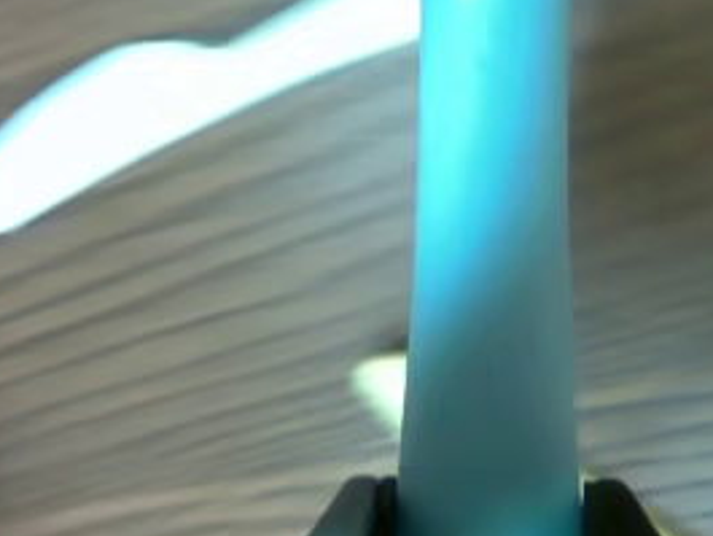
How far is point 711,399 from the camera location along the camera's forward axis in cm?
21.2

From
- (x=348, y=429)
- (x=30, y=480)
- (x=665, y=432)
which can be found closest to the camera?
(x=665, y=432)

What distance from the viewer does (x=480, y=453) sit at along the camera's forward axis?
93mm

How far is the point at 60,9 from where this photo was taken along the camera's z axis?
0.711ft

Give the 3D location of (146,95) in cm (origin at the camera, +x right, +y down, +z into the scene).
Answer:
(-5.0, -4.2, 21.7)

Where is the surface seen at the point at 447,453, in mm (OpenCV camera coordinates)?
(10, 20, 94)

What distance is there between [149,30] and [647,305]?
13.7cm

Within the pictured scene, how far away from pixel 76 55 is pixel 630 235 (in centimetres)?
14.1

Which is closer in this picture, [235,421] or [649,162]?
[649,162]

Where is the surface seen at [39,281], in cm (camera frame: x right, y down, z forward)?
(-8.3, 0.3, 24.6)

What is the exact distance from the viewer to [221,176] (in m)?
0.222

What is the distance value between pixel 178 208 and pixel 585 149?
10.3 cm

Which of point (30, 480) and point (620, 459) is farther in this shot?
point (30, 480)

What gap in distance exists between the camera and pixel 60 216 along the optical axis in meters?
0.237

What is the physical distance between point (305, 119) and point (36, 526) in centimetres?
15.2

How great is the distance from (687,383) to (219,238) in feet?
0.406

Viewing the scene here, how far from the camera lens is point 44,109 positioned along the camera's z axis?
225mm

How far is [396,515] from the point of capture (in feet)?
0.304

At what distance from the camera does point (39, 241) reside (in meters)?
0.241

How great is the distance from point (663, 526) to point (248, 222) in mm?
135

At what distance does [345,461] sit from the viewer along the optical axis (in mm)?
244

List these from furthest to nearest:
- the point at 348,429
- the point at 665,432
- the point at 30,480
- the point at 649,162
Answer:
the point at 30,480, the point at 348,429, the point at 665,432, the point at 649,162
